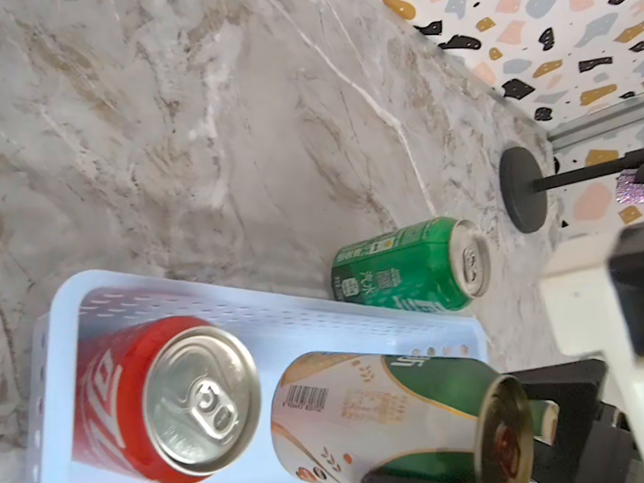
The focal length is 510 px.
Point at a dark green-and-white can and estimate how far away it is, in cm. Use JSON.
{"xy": [369, 415], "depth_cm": 22.1}
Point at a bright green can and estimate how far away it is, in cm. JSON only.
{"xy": [409, 265], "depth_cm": 36.2}
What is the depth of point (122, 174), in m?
0.315
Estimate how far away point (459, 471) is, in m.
0.194
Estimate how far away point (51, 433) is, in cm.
19.5
